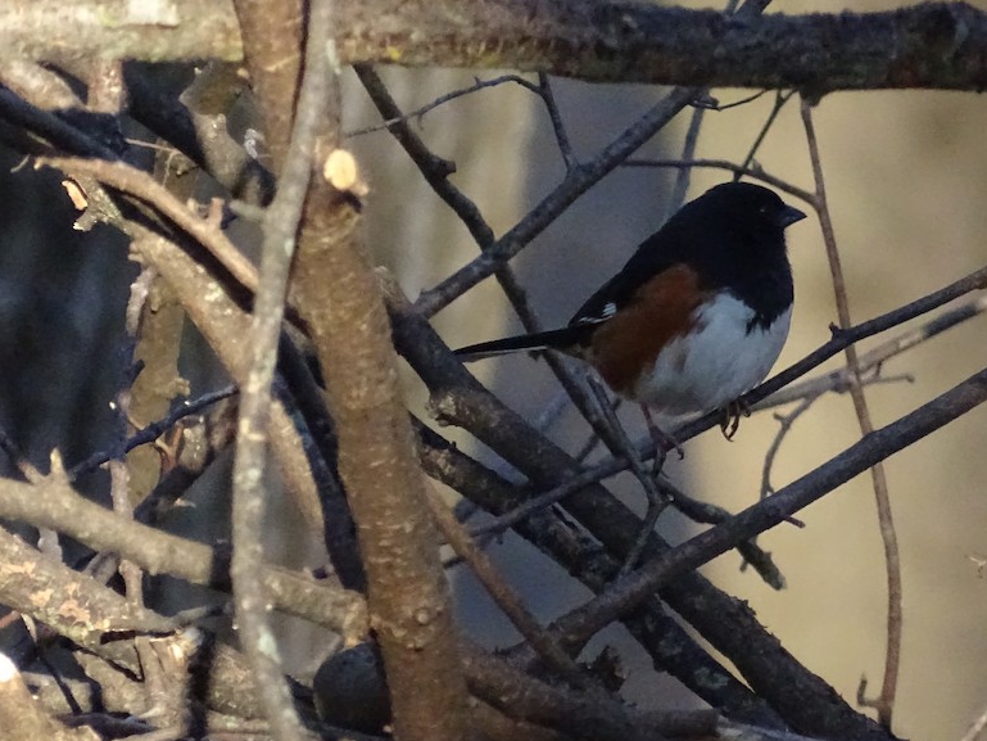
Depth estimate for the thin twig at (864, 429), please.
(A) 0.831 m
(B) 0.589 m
A
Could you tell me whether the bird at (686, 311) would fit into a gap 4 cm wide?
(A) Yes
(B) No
B
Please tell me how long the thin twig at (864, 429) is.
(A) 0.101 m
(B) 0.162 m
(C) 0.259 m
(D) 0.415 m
C
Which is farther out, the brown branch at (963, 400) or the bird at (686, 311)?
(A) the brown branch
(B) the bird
B
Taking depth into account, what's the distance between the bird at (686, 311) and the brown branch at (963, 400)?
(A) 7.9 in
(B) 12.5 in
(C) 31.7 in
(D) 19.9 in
B
